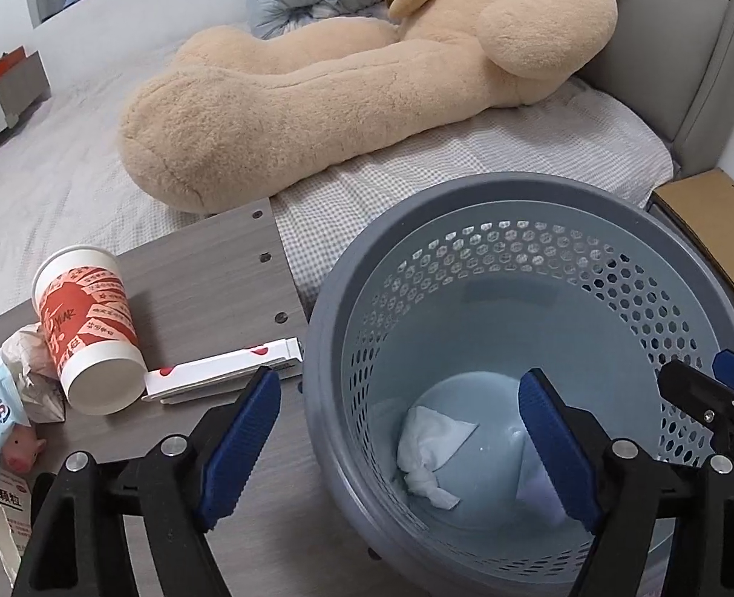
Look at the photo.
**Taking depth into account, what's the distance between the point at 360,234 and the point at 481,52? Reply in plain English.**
Measured in 3D, the distance from the point at 360,234 to the point at 481,52 is 43 centimeters.

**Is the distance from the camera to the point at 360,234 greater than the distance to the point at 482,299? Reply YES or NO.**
NO.

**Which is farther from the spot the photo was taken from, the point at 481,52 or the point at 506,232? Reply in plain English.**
Ranking the point at 481,52 and the point at 506,232 by depth, the farther comes out as the point at 481,52.

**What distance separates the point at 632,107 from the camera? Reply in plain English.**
The photo places the point at 632,107 at a depth of 56 centimeters.

